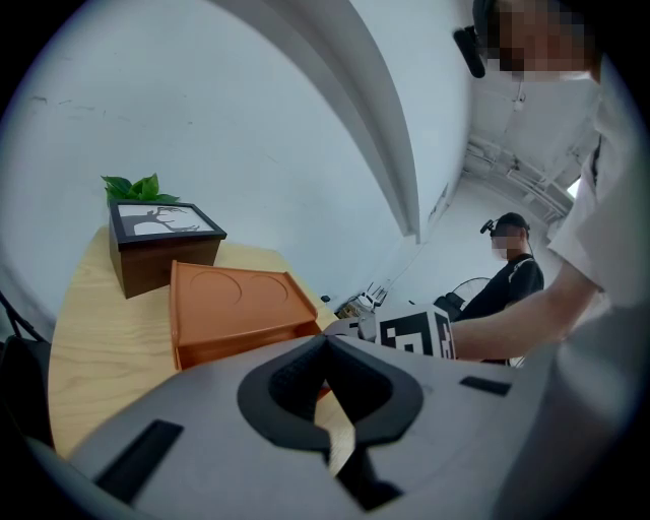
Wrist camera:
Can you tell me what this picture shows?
A fisheye view past a gripper shows a wooden table with an orange tray and a dark brown box beside a green plant, while two people wearing caps with head-mounted devices are on the right.
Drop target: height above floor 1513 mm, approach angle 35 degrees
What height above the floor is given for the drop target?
1513 mm
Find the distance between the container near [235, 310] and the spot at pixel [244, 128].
455 mm
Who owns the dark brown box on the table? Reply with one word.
Unknown
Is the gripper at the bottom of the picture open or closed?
Partly open
